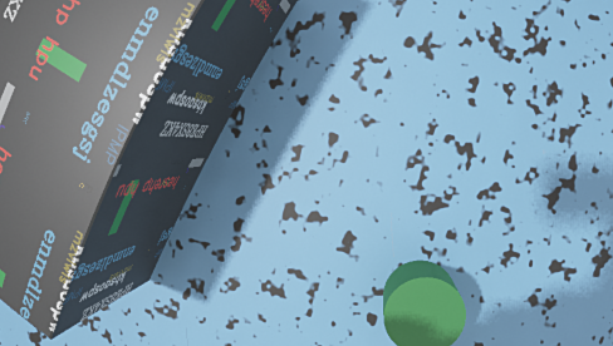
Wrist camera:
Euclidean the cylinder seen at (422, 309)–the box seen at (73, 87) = 17 centimetres.
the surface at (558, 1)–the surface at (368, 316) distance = 19 centimetres.
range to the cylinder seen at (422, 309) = 21 centimetres.
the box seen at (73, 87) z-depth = 17 centimetres.
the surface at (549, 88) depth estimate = 23 centimetres.
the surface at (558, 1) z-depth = 23 centimetres.
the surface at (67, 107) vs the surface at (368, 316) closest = The surface at (67, 107).
